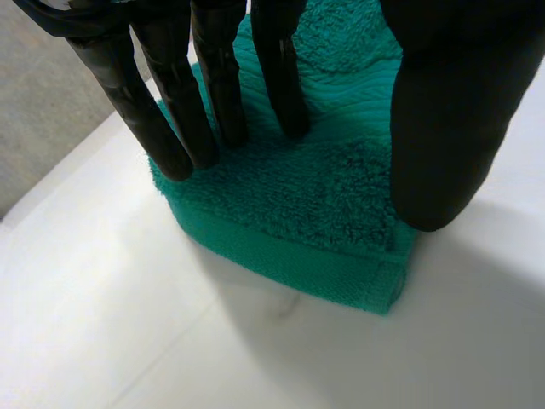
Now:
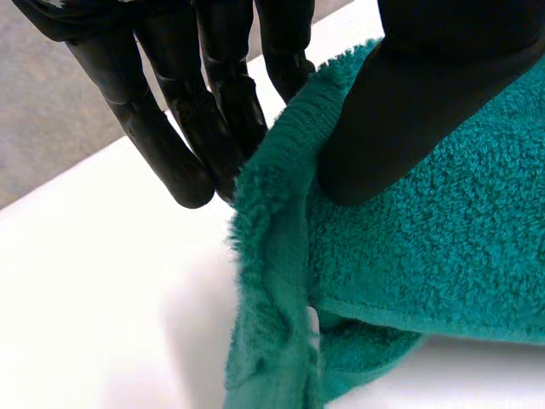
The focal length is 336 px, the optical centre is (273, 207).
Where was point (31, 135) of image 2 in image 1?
[39, 109]
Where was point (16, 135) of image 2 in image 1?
[24, 111]
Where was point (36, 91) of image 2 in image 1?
[32, 61]
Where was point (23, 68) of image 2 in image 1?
[13, 38]
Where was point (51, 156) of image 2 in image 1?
[63, 129]
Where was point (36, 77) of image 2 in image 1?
[28, 46]
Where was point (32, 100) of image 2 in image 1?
[31, 71]
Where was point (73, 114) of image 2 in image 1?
[74, 81]
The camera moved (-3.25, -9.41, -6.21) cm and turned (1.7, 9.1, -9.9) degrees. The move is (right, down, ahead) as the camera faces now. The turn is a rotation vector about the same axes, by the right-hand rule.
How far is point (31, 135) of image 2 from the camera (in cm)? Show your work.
Same point in image 1: (39, 109)
Lens distortion: small
Corrected for the turn = (39, 109) rotated by (-1.7, -9.1, 9.9) degrees = (-24, 59)
Parallax in y = 59 - 135 = -76 px
Pixels from centre = 59 - 207 = -148 px
Depth = (focal length · move down - pixels from centre · move ahead) / parallax = (336 · (-9.41) - (-148) · (-6.21)) / (-76) = (-3161.76 - 919.08) / (-76) = -4080.84 / (-76) = 53.7 cm
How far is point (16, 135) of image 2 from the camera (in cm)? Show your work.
Same point in image 1: (24, 111)
Lens distortion: small
Corrected for the turn = (24, 111) rotated by (-1.7, -9.1, 9.9) degrees = (-43, 57)
Parallax in y = 57 - 135 = -78 px
Pixels from centre = 57 - 207 = -150 px
Depth = (focal length · move down - pixels from centre · move ahead) / parallax = (336 · (-9.41) - (-150) · (-6.21)) / (-78) = (-3161.76 - 931.5) / (-78) = -4093.26 / (-78) = 52.5 cm
